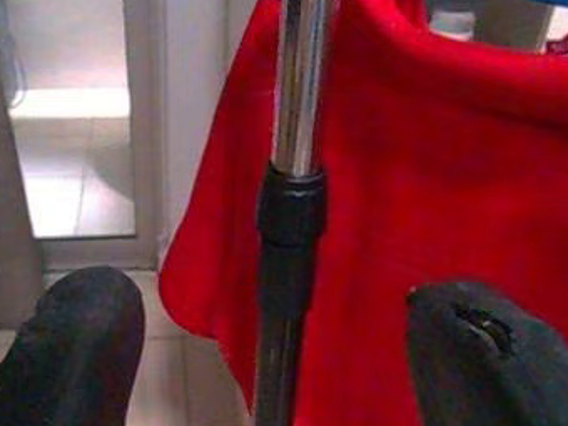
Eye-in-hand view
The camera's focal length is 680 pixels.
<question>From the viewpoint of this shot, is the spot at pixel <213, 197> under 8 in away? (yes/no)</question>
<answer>No</answer>
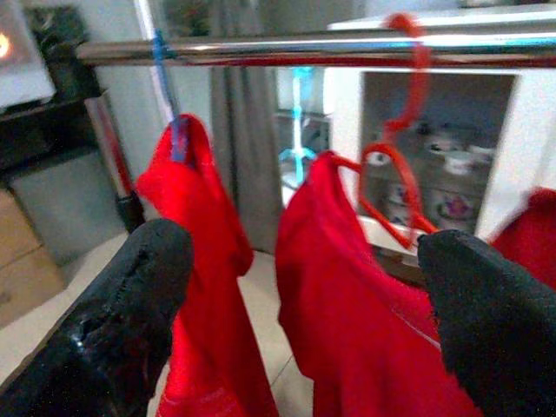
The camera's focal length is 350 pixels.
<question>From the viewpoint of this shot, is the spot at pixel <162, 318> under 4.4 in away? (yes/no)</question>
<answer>Yes</answer>
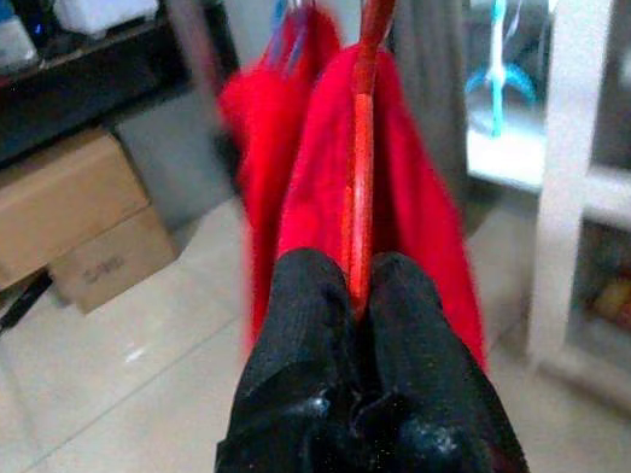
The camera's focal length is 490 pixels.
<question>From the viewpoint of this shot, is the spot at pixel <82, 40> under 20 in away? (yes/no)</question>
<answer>No</answer>
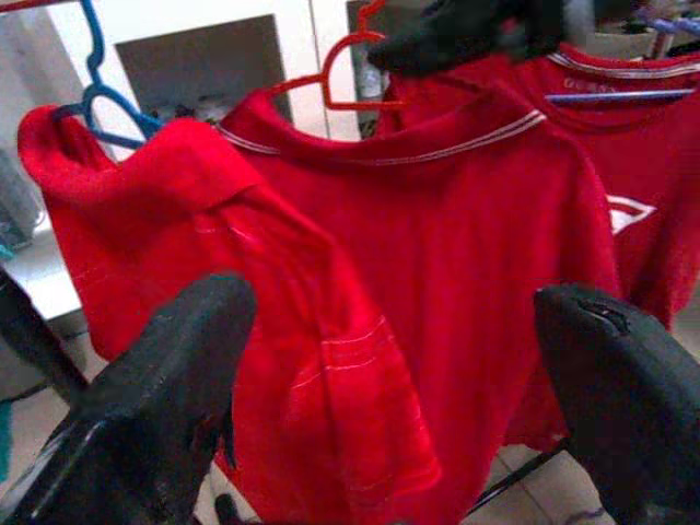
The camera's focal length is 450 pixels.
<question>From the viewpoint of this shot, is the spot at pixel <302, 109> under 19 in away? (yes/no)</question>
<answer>No</answer>
